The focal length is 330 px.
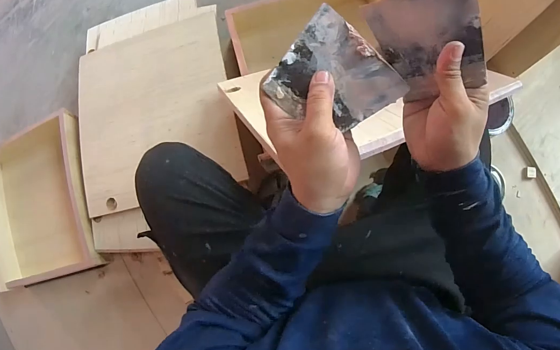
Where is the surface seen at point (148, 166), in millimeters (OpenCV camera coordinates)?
(-211, -8, 502)

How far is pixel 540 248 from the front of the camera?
2.616ft

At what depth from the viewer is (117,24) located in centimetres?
82.2

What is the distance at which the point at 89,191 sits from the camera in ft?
2.554

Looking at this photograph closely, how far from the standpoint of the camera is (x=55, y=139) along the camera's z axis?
769 mm

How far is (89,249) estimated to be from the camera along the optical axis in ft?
2.443

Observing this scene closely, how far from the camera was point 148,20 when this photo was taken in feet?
2.670

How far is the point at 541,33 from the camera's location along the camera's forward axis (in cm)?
53.1

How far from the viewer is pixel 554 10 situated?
466 millimetres

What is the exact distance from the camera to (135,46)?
80.1 cm
